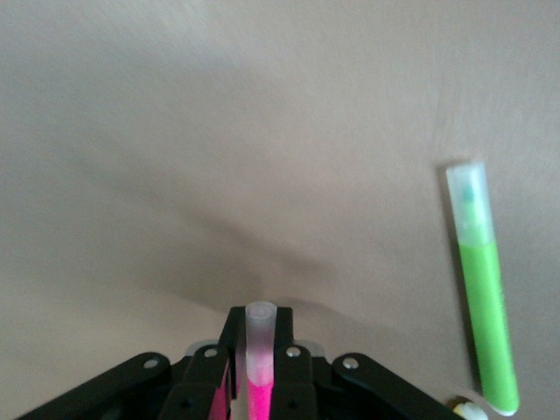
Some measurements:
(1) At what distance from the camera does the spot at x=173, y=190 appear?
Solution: The camera is 170 mm from the spot at x=173, y=190.
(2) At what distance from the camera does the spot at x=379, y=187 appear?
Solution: The camera is 158 mm from the spot at x=379, y=187.
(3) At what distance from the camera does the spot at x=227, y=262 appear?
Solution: The camera is 177 mm from the spot at x=227, y=262.
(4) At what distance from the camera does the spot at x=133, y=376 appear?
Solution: The camera is 104 mm from the spot at x=133, y=376.
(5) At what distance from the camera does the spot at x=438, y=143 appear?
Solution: The camera is 149 mm from the spot at x=438, y=143.
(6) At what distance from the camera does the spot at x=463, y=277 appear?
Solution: The camera is 165 mm from the spot at x=463, y=277.
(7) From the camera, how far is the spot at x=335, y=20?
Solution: Estimated at 141 mm.
